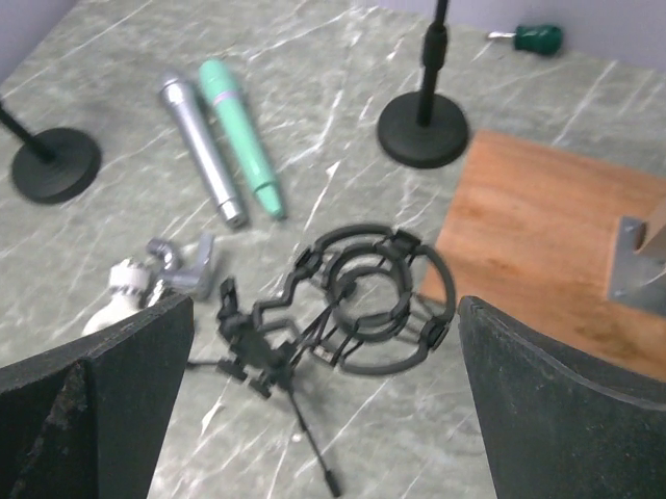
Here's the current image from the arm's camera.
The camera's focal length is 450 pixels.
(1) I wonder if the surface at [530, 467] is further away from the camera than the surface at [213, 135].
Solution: No
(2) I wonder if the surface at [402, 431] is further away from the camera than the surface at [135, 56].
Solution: No
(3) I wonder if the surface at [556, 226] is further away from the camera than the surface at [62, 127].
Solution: No
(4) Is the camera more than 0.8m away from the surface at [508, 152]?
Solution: No
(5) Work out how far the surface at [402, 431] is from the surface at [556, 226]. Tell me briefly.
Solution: Straight line: 0.264m.
